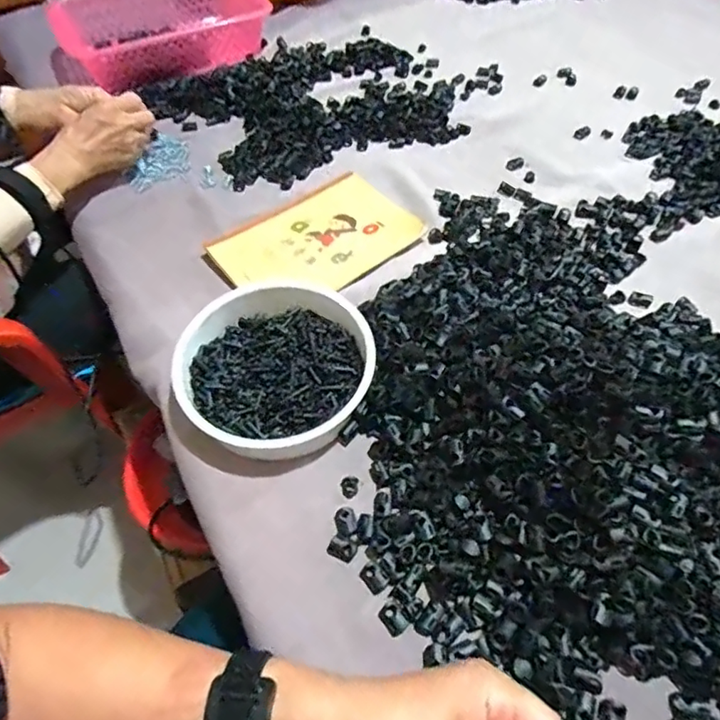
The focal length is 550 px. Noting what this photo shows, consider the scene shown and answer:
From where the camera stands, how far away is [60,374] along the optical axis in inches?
28.21

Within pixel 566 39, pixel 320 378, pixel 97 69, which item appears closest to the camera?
pixel 320 378

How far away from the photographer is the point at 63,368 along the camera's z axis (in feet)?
2.34

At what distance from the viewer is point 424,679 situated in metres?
0.31

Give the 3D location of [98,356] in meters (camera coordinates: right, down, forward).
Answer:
(-0.344, -0.007, 0.731)

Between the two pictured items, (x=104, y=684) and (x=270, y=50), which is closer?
(x=104, y=684)

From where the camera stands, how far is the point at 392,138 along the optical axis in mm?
732

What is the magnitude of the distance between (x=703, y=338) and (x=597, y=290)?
3.99 inches

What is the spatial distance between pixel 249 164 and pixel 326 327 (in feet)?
1.01

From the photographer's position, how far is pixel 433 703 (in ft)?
0.97

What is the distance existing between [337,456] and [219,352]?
0.463 ft

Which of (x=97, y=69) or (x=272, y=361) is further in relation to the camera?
(x=97, y=69)

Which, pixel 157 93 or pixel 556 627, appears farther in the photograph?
pixel 157 93

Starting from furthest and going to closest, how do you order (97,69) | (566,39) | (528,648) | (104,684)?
1. (566,39)
2. (97,69)
3. (528,648)
4. (104,684)

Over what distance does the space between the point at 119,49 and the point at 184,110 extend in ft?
0.44

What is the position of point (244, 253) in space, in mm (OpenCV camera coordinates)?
(-123, -115, 585)

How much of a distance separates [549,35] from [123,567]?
1131mm

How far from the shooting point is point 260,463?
18.01 inches

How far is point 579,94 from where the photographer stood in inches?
31.07

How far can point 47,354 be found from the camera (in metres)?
0.68

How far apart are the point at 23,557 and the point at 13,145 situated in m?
0.67

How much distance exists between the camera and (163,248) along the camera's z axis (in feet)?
2.06

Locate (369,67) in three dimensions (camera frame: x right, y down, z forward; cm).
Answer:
(1.5, -45.3, 82.6)
